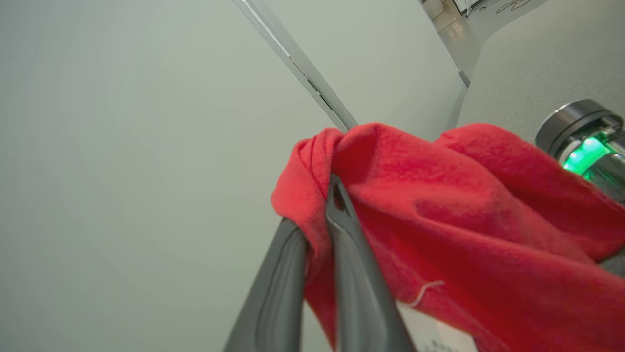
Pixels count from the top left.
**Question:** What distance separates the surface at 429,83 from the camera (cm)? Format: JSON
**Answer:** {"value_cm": 108.0}

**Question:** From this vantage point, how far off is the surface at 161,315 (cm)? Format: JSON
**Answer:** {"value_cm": 41.1}

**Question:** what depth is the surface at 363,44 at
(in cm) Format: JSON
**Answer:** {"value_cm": 87.0}

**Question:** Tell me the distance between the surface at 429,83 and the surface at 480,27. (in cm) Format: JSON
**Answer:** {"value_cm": 185.7}

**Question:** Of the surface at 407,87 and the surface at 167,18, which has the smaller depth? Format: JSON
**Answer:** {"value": "surface at 167,18"}

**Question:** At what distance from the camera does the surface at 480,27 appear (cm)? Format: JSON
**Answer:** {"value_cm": 222.5}

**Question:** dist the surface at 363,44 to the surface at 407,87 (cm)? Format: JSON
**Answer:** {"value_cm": 26.8}

